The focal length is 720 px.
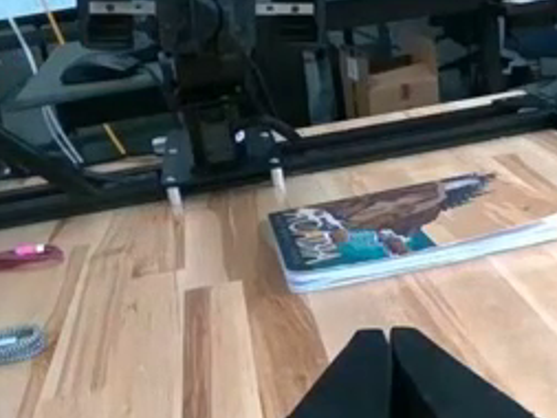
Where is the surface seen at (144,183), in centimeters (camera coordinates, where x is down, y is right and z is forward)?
(-2.5, -13.5, 74.4)

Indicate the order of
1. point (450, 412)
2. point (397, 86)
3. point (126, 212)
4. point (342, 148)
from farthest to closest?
point (397, 86) > point (342, 148) > point (126, 212) > point (450, 412)

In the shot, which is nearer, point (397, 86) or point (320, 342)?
point (320, 342)

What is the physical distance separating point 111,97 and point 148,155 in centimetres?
22.6

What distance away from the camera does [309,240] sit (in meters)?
0.565

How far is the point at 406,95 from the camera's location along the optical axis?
9.612 ft

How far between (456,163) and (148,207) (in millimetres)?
306

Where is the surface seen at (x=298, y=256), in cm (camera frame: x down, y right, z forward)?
(3.6, 1.6, 54.1)

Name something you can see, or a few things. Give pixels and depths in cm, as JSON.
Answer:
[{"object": "book", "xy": [412, 225], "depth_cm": 56.4}]

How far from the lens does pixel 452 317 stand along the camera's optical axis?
1.455 feet

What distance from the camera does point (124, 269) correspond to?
59.1 cm

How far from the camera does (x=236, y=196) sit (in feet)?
2.313

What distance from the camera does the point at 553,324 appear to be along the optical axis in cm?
41.7

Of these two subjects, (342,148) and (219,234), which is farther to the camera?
(342,148)

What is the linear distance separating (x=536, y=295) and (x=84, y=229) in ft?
1.396

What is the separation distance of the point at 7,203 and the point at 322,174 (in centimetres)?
32.3

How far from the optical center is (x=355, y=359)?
9.1 centimetres

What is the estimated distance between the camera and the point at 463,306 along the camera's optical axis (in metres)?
0.453
